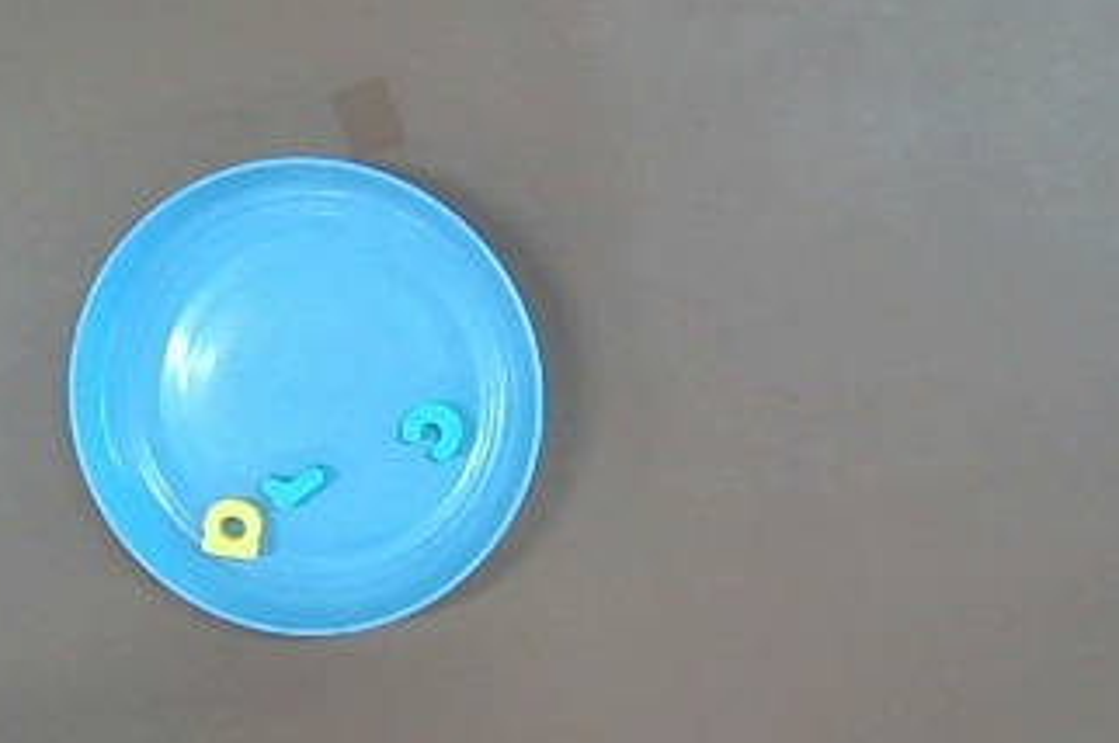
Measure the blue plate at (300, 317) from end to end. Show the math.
Real span ≈ 19.6 cm
Endpoints: (307, 161), (307, 633)
Apparent span = 633 − 161 = 472 px
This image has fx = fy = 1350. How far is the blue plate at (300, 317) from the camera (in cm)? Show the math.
Distance = focal length × real span / apparent span = 1350 × 19.6 / 472 = 56.1 cm
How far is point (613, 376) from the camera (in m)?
0.57
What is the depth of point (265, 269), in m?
0.57
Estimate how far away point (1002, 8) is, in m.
0.55
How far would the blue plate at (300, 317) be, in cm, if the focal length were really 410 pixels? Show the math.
Distance = focal length × real span / apparent span = 410 × 19.6 / 472 = 17.0 cm
